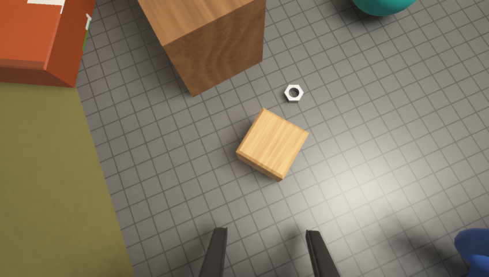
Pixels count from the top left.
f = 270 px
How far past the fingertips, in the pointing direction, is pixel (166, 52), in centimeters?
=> 1.8 cm
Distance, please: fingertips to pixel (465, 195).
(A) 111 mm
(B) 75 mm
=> A
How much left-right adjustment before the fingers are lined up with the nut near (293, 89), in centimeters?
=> right by 1.7 cm
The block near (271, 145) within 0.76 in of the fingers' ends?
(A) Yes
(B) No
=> B
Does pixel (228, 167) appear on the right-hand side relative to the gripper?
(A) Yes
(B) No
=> B
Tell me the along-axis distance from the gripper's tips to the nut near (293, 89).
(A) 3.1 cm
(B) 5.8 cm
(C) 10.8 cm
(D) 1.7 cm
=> B
